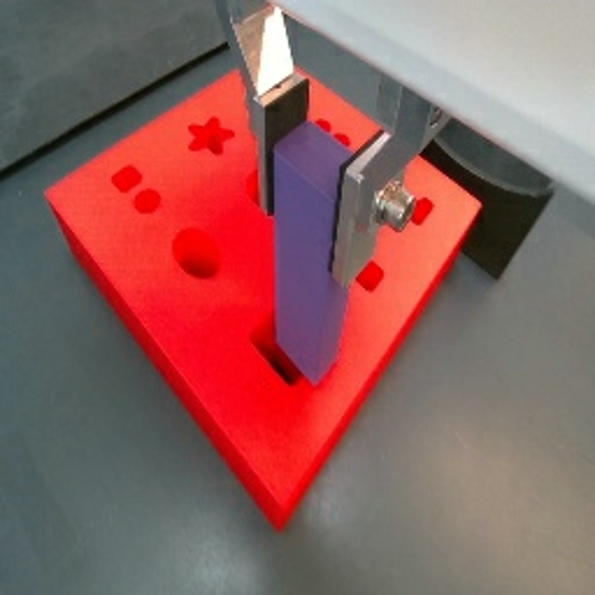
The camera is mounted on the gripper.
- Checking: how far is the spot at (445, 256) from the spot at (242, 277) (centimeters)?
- About 13.9 cm, straight-line.
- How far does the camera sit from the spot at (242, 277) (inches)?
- I'd say 9.0 in.
